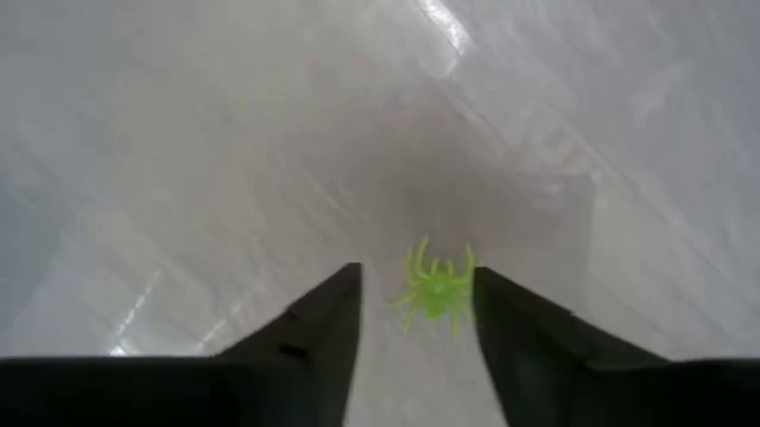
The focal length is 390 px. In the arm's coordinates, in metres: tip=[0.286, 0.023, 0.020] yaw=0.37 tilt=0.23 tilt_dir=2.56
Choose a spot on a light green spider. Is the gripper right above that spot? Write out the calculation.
Light green spider: pixel (437, 290)
Spot straight below the gripper: (425, 270)
Offset right in the image ≈ 0.003 m
Offset up in the image ≈ -0.006 m
Image right, in the arm's axes = (cos(yaw), sin(yaw)) = (cos(0.37), sin(0.37)) = (0.932, 0.362)
Image up, in the arm's axes = (-sin(yaw), cos(yaw)) = (-0.362, 0.932)
Move = offset right × image right + offset up × image up = 0.003 × (0.932, 0.362) + (-0.006) × (-0.362, 0.932) = (0.005, -0.005) m
Goal = tip + move = (0.286, 0.023) + (0.005, -0.005) = (0.291, 0.018) m
Length of the move = √(0.005² + (-0.005)²) = 0.007 m
Lined up (within 0.02 m)? 0.007 < 0.02, so yes
